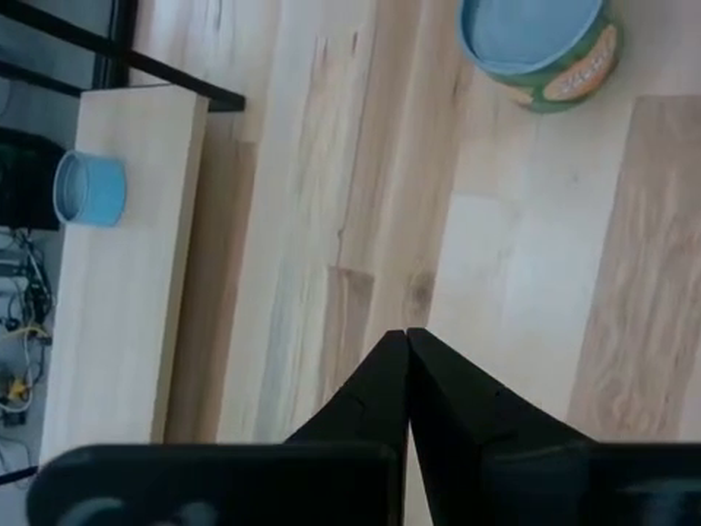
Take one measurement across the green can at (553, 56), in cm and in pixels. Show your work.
Physical size ≈ 7.2 cm
Opposite edges: (469, 56), (618, 56)
Size in the image = 618 − 469 = 149 px
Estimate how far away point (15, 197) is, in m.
2.328
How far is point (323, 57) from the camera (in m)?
0.346
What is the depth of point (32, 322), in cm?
277.8
